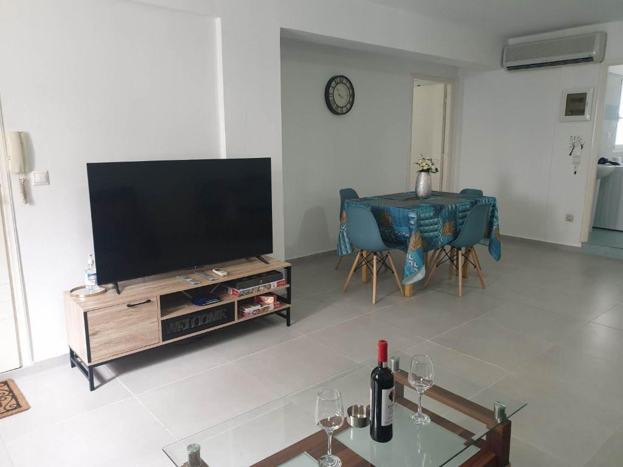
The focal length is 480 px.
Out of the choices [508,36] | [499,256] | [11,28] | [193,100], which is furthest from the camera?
[508,36]

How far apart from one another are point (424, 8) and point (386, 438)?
4.53 metres

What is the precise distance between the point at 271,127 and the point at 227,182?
31.8 inches

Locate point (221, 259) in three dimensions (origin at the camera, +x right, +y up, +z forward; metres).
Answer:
(-0.67, -0.20, 3.56)

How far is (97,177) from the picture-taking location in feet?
9.53

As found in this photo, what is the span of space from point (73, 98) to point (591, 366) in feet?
12.4

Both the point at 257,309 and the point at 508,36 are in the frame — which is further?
the point at 508,36

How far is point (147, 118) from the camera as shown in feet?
11.1

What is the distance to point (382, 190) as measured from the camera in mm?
6613

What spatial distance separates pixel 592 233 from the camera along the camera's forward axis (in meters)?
6.80

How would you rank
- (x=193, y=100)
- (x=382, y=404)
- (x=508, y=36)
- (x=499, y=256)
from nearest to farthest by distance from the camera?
(x=382, y=404) → (x=193, y=100) → (x=499, y=256) → (x=508, y=36)

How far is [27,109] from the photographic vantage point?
2889 mm

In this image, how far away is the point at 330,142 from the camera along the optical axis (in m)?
5.81

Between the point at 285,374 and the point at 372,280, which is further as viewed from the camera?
the point at 372,280

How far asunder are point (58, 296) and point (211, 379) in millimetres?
1162

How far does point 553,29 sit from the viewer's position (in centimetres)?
610

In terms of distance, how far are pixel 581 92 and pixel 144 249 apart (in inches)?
223

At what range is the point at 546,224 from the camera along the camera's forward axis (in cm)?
662

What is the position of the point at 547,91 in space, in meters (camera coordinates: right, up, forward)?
(3.14, 1.89, 6.40)

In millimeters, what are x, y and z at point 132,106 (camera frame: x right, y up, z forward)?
(-1229, 877, 3305)

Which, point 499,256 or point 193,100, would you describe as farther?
point 499,256

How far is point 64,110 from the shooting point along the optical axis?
9.93 ft

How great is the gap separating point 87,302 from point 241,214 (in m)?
1.24
